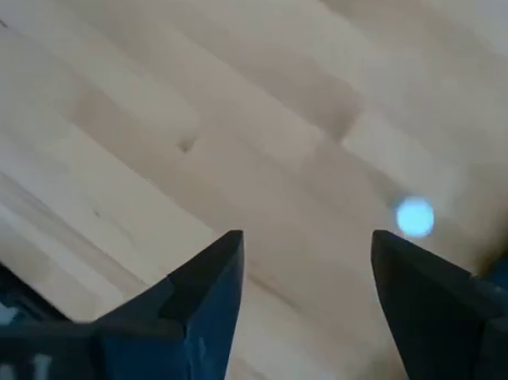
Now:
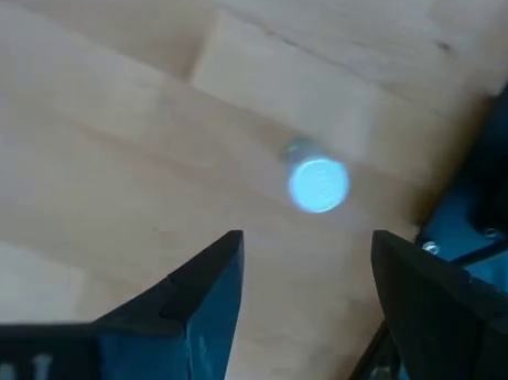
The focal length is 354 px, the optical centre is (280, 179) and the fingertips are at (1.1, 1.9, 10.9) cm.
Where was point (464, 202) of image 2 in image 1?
out of view
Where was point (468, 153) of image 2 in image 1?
out of view
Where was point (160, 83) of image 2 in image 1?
[320, 140]
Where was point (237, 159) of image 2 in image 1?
[359, 199]
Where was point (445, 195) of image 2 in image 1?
[505, 255]
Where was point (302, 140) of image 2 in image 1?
[408, 195]
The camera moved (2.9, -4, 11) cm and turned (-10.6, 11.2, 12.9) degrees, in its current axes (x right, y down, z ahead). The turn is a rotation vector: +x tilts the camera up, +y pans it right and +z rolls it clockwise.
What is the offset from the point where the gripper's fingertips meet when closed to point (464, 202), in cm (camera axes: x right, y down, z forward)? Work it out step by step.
Match in image 1: out of view, so can't triangulate
Depth ≈ 21.5 cm
Right of the camera = (x - centre x) * depth / focal length = (464 - 280) * 21.5 / 354 = 11.2 cm
Down from the camera = (y - centre y) * depth / focal length = (202 - 179) * 21.5 / 354 = 1.4 cm
From the fingertips = (right, down, depth) - fingertips = (11.2, 1.4, 21.5) - (1.1, 1.9, 10.9) = (10.1, -0.5, 10.6) cm
Would the fingertips close on that exact spot? no
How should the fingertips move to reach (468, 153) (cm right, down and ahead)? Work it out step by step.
Match in image 1: out of view, so can't triangulate
Depth ≈ 20.9 cm
Right of the camera = (x - centre x) * depth / focal length = (468 - 280) * 20.9 / 354 = 11.1 cm
Down from the camera = (y - centre y) * depth / focal length = (153 - 179) * 20.9 / 354 = -1.5 cm
From the fingertips = (right, down, depth) - fingertips = (11.1, -1.5, 20.9) - (1.1, 1.9, 10.9) = (10.0, -3.4, 10.0) cm
Would the fingertips close on that exact spot? no
